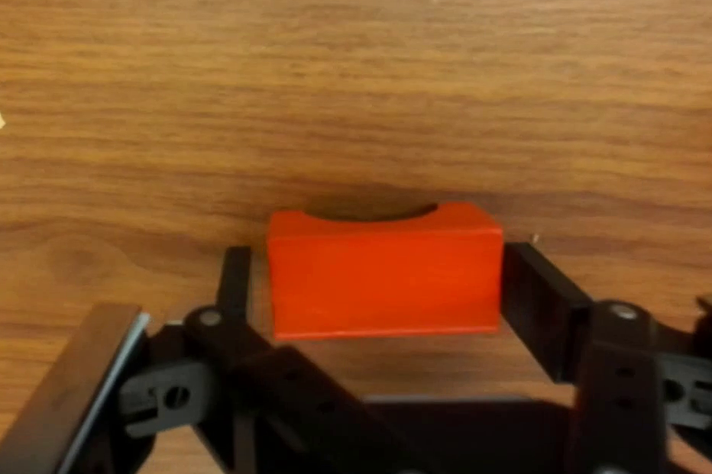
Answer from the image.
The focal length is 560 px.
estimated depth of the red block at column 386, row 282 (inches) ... 6
